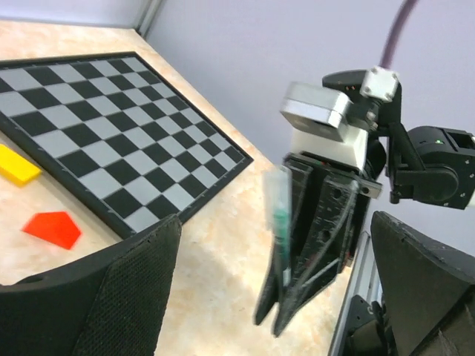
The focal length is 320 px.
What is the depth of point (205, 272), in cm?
42.0
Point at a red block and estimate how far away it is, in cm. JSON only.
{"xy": [53, 228], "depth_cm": 32.4}
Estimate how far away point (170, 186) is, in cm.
45.1
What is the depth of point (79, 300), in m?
0.072
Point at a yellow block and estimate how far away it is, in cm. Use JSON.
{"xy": [8, 163], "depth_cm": 34.1}
